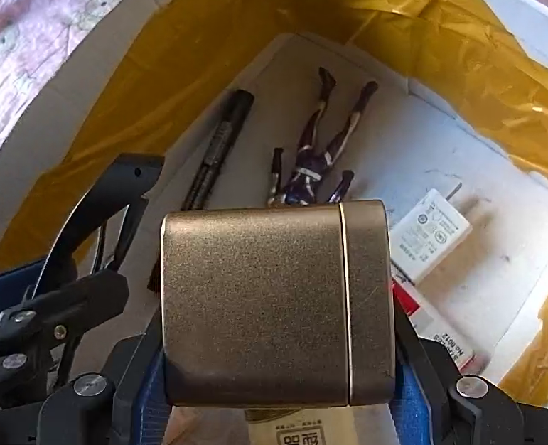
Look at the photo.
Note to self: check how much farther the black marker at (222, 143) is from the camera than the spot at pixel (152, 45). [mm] 63
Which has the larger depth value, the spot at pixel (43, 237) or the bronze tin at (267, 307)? spot at pixel (43, 237)
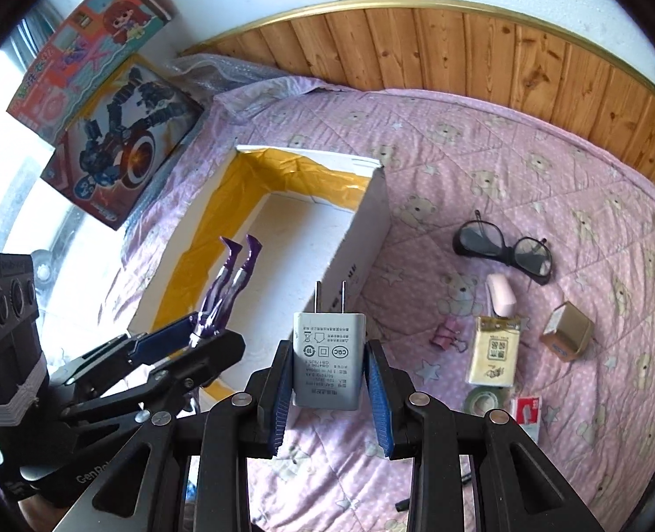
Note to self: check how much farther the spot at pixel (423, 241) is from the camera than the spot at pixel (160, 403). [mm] 262
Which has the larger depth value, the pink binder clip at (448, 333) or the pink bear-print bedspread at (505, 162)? pink bear-print bedspread
